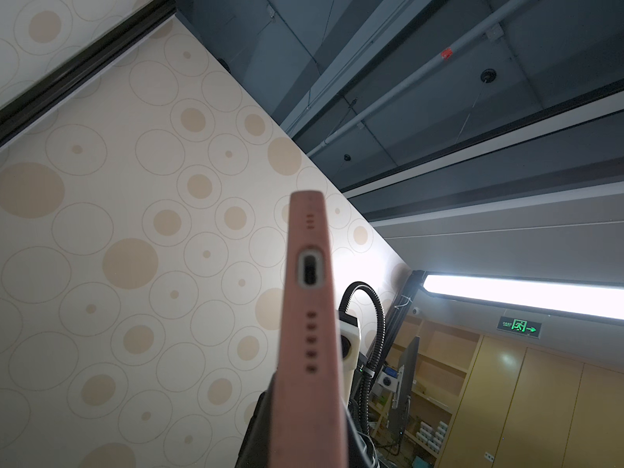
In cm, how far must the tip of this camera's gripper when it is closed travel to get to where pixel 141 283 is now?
61.1

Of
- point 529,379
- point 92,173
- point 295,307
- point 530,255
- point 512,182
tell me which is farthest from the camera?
point 529,379

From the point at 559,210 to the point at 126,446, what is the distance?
2.332 m

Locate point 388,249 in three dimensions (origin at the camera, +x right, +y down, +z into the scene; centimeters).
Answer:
(26.0, 4.8, 91.4)

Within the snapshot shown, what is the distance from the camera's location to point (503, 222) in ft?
6.631

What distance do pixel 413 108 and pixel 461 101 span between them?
432mm

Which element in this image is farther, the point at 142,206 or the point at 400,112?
the point at 400,112

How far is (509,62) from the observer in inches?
80.90

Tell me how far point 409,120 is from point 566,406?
296.6cm

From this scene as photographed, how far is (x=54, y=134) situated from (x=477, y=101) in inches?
112.89

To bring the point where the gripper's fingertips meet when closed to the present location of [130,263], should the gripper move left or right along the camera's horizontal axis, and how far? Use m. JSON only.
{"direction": "left", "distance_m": 0.400}

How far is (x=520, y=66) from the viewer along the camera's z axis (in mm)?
2042

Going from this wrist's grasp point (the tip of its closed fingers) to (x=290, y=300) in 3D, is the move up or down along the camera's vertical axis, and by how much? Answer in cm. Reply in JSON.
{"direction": "up", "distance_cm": 3.4}

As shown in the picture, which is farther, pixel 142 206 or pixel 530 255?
pixel 530 255

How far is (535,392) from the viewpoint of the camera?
2.741 m

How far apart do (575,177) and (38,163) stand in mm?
2756

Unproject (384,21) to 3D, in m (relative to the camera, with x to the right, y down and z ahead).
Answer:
(0.506, -1.408, 1.873)

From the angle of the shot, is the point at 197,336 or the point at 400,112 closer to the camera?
the point at 197,336

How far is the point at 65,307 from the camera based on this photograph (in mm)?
506

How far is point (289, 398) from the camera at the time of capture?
5.5cm

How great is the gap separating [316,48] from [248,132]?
258.1cm

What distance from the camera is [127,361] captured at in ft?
1.799

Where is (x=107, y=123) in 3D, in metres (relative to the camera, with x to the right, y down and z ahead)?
(-0.457, -0.230, 0.561)

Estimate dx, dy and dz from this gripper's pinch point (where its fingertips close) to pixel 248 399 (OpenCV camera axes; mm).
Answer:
(-160, 345, 566)

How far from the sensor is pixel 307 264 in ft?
0.254

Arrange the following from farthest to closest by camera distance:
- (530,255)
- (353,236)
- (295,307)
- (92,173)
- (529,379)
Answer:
(529,379) → (530,255) → (353,236) → (92,173) → (295,307)

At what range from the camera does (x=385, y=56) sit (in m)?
2.502
